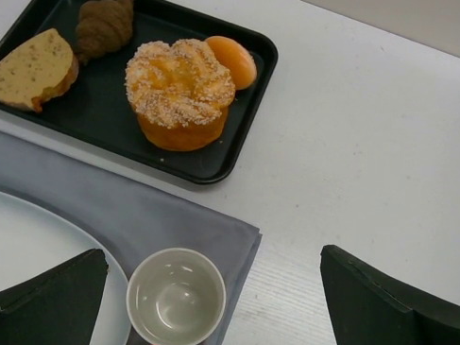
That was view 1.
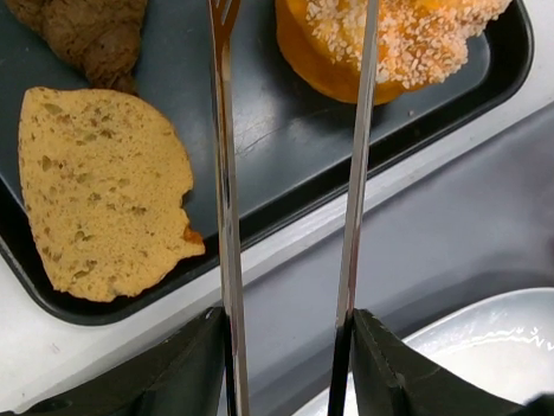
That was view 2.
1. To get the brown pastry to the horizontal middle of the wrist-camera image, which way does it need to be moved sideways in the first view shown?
right
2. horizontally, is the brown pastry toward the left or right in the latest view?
left
